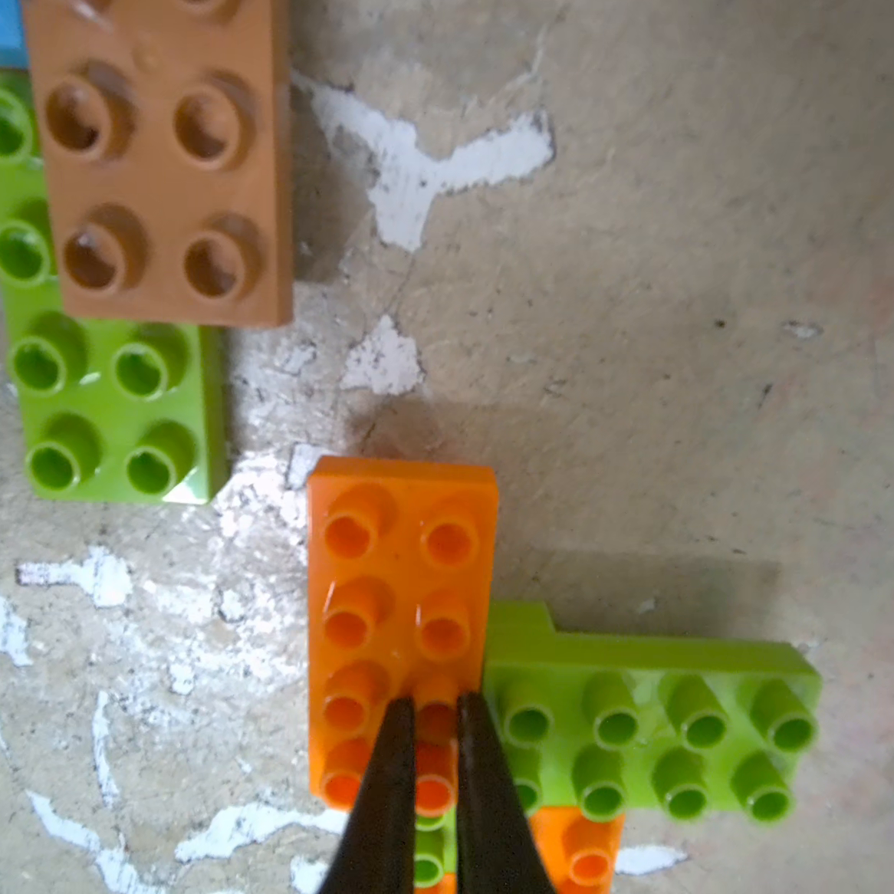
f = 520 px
**Given that the orange lego brick at (159, 58) won't move, must the lime brick at (675, 726) go left or right to reach it?**
left

**If the lime brick at (675, 726) were picked up and set down at the lime-green brick at (118, 384), which way would it have moved across the image: left or right?**
left

**Looking at the picture, is the lime-green brick at (118, 384) down or up from the lime brick at (675, 726)? Just say which.**
up

**Should the gripper go down or up in the frame to narrow its gap to the orange lego brick at (159, 58)?**
up

